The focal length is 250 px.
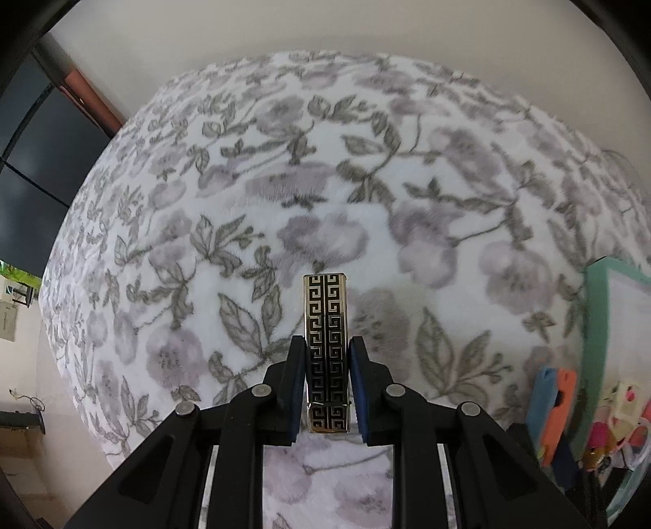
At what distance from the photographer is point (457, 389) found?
0.14m

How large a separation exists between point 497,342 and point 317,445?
0.15 m

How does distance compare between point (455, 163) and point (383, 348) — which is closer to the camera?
point (383, 348)

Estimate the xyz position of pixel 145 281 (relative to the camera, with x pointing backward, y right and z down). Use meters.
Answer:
(-0.212, -0.186, 0.002)

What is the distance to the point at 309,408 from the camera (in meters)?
0.11

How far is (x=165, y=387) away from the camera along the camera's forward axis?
0.18m

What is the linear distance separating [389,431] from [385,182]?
180 millimetres

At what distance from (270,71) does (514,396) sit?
1.637ft

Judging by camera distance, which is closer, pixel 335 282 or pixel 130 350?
pixel 335 282

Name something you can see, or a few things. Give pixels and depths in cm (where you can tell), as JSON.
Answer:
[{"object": "floral blanket", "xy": [285, 204], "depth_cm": 20.1}, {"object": "knife", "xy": [555, 411]}]

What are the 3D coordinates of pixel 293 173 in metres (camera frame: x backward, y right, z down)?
(-0.209, -0.028, -0.096)

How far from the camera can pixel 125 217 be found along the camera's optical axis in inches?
10.03

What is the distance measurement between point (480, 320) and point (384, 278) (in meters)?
0.08

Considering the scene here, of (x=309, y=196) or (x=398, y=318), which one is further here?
(x=309, y=196)

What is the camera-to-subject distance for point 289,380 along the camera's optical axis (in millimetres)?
86

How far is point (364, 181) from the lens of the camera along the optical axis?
0.19 m

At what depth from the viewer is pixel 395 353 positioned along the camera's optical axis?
0.511ft

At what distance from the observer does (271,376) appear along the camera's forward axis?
91 mm
